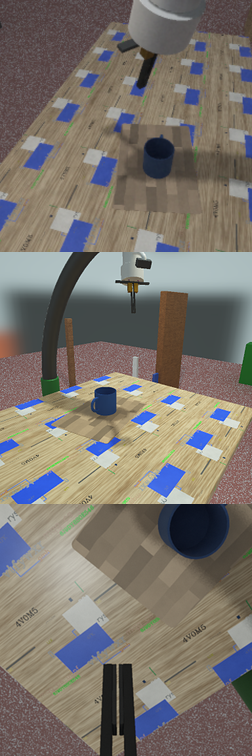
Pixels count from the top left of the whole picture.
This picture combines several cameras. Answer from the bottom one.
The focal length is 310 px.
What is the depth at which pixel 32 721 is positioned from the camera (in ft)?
5.14

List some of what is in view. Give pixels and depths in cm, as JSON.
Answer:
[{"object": "mug", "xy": [194, 528], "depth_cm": 47.2}]

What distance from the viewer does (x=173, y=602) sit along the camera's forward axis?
52.1cm

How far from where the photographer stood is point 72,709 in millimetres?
597

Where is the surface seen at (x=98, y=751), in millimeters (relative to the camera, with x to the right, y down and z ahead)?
(-58, 254, 640)

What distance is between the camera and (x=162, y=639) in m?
0.55

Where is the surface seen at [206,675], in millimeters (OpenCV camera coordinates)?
(154, 87, 582)

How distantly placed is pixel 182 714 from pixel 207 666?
1.10 meters

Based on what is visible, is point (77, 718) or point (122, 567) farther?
point (77, 718)

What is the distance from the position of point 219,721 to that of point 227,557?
52.24 inches

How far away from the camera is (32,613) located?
516 millimetres

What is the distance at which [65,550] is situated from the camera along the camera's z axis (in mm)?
479

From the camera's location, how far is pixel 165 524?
0.41m

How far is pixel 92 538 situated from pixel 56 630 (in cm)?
16.8

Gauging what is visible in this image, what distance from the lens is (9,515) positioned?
455mm

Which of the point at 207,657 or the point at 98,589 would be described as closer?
the point at 98,589

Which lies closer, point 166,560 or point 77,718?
point 166,560

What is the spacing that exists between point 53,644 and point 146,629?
0.543 feet
